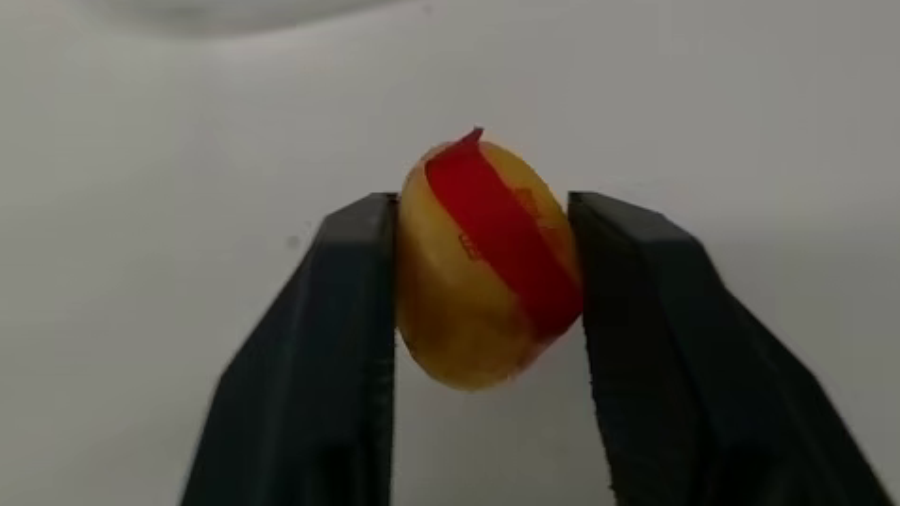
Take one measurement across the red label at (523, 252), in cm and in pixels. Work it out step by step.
True span ≈ 2.5 cm
Edge pixels: (448, 149), (573, 322)
Apparent span = sqrt((573 - 448)^2 + (322 - 149)^2) = 213 px
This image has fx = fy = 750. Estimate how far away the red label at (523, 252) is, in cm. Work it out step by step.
Distance = focal length * true span / apparent span = 750 * 2.5 / 213 = 8.8 cm
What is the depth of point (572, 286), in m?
0.083
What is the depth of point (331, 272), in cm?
7.2
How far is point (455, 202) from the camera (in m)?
0.085
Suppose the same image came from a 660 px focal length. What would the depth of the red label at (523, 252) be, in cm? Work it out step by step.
Distance = focal length * true span / apparent span = 660 * 2.5 / 213 = 7.7 cm
